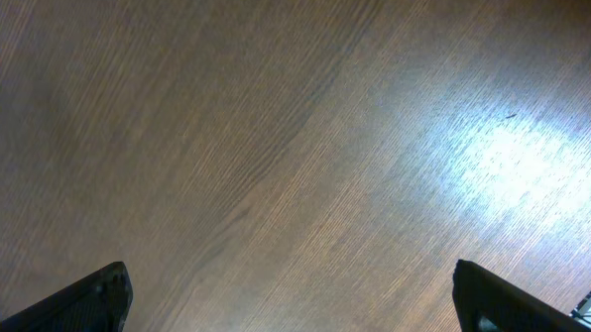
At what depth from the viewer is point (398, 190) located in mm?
339

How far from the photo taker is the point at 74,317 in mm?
73

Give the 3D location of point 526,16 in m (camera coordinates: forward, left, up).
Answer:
(0.307, -0.218, 0.142)

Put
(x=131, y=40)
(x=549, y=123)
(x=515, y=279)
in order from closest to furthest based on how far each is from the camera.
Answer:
(x=131, y=40) < (x=549, y=123) < (x=515, y=279)

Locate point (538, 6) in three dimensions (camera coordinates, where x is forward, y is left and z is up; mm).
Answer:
(306, -228, 150)

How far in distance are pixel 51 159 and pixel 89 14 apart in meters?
0.150

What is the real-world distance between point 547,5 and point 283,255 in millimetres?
355

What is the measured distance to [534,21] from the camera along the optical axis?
1.012 ft

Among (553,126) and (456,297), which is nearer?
(456,297)

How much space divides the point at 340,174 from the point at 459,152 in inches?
4.86

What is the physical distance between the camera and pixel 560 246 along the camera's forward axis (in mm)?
358

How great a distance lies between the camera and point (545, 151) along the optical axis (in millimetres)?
335

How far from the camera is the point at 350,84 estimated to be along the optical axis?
0.315 metres

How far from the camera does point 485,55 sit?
12.33 inches

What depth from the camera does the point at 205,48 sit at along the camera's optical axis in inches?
11.93

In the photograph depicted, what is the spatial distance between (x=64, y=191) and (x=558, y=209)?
52.3 centimetres

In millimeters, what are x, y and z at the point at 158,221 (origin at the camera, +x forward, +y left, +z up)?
(338, 147, -59)

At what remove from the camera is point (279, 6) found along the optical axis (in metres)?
0.298

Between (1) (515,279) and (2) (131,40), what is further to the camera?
(1) (515,279)

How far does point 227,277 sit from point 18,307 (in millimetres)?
242

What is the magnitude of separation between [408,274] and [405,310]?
0.046 m

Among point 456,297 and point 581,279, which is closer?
point 456,297

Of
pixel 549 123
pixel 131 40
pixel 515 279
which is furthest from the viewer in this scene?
pixel 515 279
